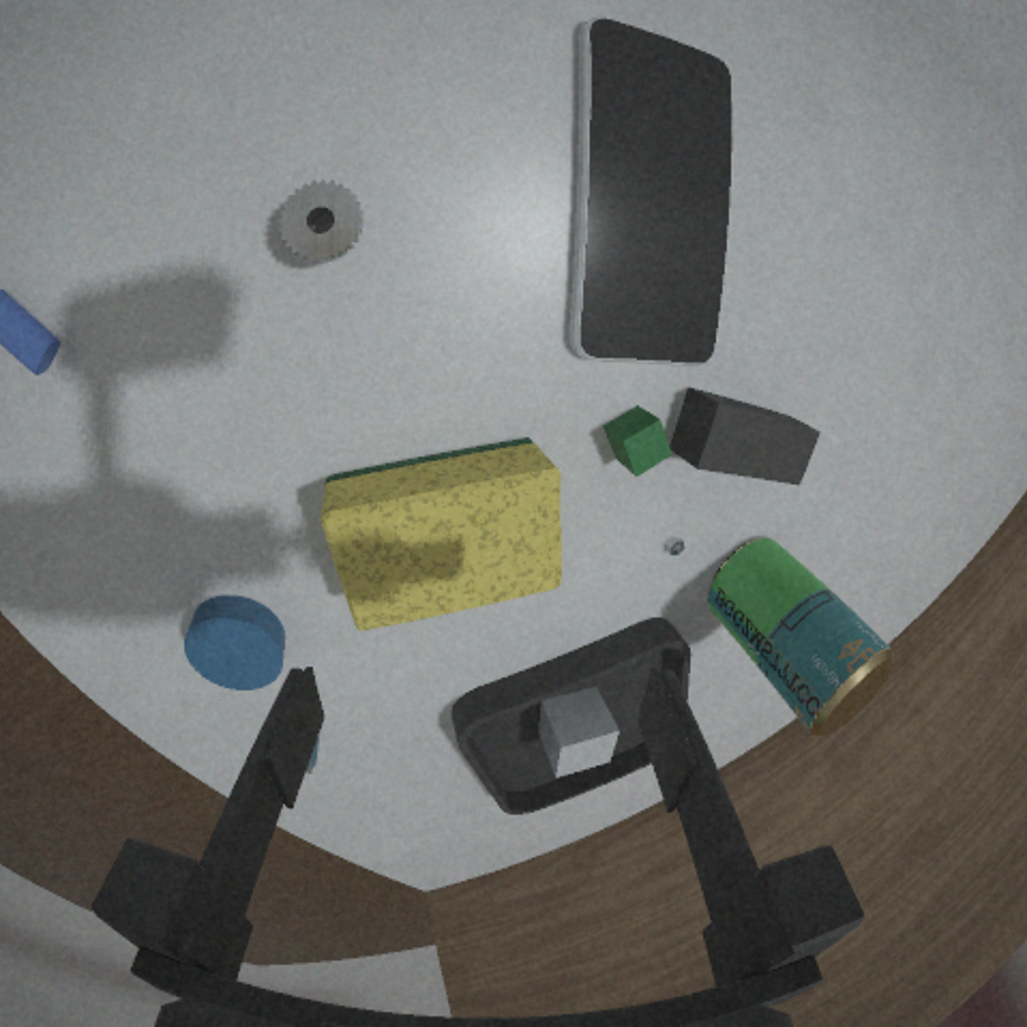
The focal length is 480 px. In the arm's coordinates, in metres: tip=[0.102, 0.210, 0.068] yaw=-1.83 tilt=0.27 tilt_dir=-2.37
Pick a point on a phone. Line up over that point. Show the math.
Phone: pixel (650, 196)
Spot straight below the gripper: (433, 532)
Gap right in the picture ≈ 0.098 m
Gap up in the picture ≈ 0.130 m
Picture right, in the arm's axes = (cos(yaw), sin(yaw)) = (cos(-1.83), sin(-1.83)) = (-0.256, -0.967)
Picture up, in the arm's axes = (-sin(yaw), cos(yaw)) = (0.967, -0.256)
Move = gap right × picture right + gap up × picture up = 0.098 × (-0.256, -0.967) + 0.130 × (0.967, -0.256) = (0.101, -0.128) m
New position = tip + move = (0.102, 0.210) + (0.101, -0.128) = (0.203, 0.082) m
Distance to move = √(0.101² + (-0.128)²) = 0.163 m
Lined up already (within 0.02 m)? 0.163 ≥ 0.02, so no
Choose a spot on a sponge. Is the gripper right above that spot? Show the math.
Sponge: pixel (444, 532)
Spot straight below the gripper: (433, 532)
Gap right in the picture ≈ 0.004 m
Gap up in the picture ≈ -0.001 m
Picture right, in the arm's axes = (cos(yaw), sin(yaw)) = (cos(-1.83), sin(-1.83)) = (-0.256, -0.967)
Picture up, in the arm's axes = (-sin(yaw), cos(yaw)) = (0.967, -0.256)
Move = gap right × picture right + gap up × picture up = 0.004 × (-0.256, -0.967) + (-0.001) × (0.967, -0.256) = (-0.002, -0.004) m
New position = tip + move = (0.102, 0.210) + (-0.002, -0.004) = (0.100, 0.206) m
Distance to move = √((-0.002)² + (-0.004)²) = 0.004 m
Lined up (within 0.02 m)? 0.004 < 0.02, so yes
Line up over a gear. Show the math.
Gear: pixel (335, 236)
Spot straight below the gripper: (433, 532)
Gap right in the picture ≈ -0.027 m
Gap up in the picture ≈ 0.108 m
Picture right, in the arm's axes = (cos(yaw), sin(yaw)) = (cos(-1.83), sin(-1.83)) = (-0.256, -0.967)
Picture up, in the arm's axes = (-sin(yaw), cos(yaw)) = (0.967, -0.256)
Move = gap right × picture right + gap up × picture up = -0.027 × (-0.256, -0.967) + 0.108 × (0.967, -0.256) = (0.111, -0.002) m
New position = tip + move = (0.102, 0.210) + (0.111, -0.002) = (0.213, 0.208) m
Distance to move = √(0.111² + (-0.002)²) = 0.111 m
Lined up already (within 0.02 m)? 0.111 ≥ 0.02, so no
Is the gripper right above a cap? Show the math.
Cap: pixel (236, 642)
Spot straight below the gripper: (433, 532)
Gap right in the picture ≈ -0.098 m
Gap up in the picture ≈ -0.062 m
Picture right, in the arm's axes = (cos(yaw), sin(yaw)) = (cos(-1.83), sin(-1.83)) = (-0.256, -0.967)
Picture up, in the arm's axes = (-sin(yaw), cos(yaw)) = (0.967, -0.256)
Move = gap right × picture right + gap up × picture up = -0.098 × (-0.256, -0.967) + (-0.062) × (0.967, -0.256) = (-0.035, 0.111) m
New position = tip + move = (0.102, 0.210) + (-0.035, 0.111) = (0.067, 0.321) m
Distance to move = √((-0.035)² + 0.111²) = 0.116 m
Lined up (within 0.02 m)? 0.116 ≥ 0.02, so no
